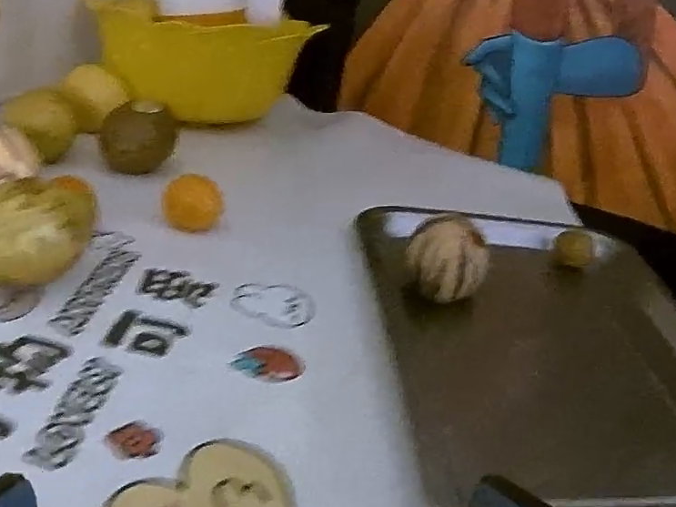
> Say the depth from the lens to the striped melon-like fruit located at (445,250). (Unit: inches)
13.9in
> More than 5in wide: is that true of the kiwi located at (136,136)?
no
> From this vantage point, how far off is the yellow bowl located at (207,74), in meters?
0.532m
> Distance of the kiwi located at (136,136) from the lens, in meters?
0.446m
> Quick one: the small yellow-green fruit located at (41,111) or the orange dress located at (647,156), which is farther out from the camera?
the orange dress
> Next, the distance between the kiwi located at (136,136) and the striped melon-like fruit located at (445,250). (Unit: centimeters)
22.3cm
